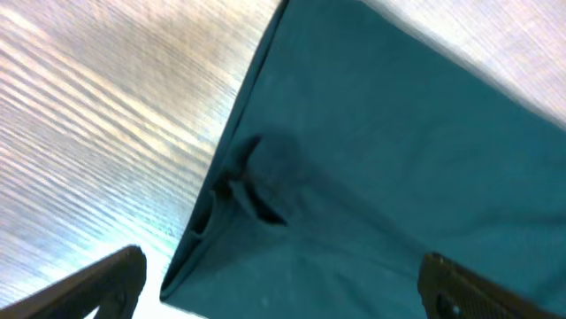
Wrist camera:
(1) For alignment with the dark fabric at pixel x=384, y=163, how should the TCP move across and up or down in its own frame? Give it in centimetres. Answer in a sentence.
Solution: It's 7.7 cm right and 2.6 cm down.
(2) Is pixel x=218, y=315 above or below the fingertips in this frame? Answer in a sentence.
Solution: In the frame, pixel x=218, y=315 is below the fingertips.
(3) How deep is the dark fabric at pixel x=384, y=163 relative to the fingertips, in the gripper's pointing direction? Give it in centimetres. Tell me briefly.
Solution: Looks like 12.4 cm.
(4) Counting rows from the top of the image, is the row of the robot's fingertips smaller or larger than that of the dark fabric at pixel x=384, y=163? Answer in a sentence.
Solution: The row number is larger for the robot's fingertips.
